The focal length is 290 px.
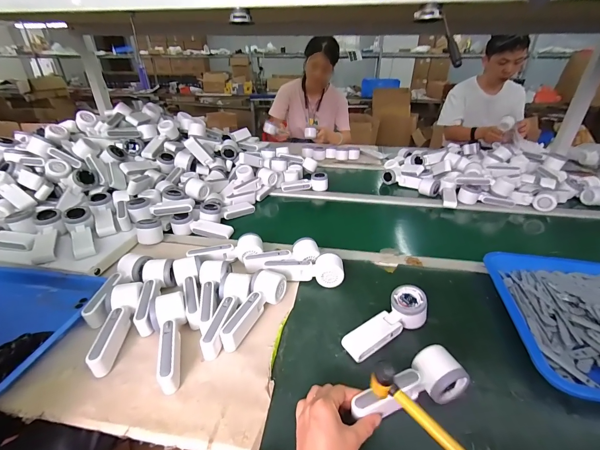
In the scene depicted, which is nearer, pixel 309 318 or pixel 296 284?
pixel 309 318

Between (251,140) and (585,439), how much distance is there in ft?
4.09

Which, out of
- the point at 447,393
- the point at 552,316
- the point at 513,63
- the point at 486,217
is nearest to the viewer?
the point at 447,393

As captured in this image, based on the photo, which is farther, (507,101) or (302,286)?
(507,101)

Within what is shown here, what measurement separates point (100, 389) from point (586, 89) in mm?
1578

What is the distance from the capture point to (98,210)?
2.549ft

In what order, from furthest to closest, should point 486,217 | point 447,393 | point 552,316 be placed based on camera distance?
point 486,217
point 552,316
point 447,393

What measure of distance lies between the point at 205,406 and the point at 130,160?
0.82 m

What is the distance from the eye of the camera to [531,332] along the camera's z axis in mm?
473

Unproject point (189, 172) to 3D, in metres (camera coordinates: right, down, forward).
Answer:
(-0.366, -0.173, 0.957)

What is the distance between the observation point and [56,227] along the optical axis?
0.69 metres

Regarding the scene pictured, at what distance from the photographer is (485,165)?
110.2 cm

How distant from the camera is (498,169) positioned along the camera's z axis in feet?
3.27

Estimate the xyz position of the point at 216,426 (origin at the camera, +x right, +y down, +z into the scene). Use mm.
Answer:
(-110, 263, 379)

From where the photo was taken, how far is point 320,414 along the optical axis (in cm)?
33.7

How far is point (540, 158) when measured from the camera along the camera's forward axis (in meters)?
1.16

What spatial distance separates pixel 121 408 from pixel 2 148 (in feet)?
3.15

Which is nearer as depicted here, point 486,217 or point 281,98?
point 486,217

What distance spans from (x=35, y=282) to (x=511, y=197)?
51.82 inches

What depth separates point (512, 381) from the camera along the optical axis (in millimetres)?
432

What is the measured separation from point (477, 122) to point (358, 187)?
922mm

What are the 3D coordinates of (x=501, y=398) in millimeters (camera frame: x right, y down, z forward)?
(285, 245, 410)

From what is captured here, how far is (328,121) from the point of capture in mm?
1753
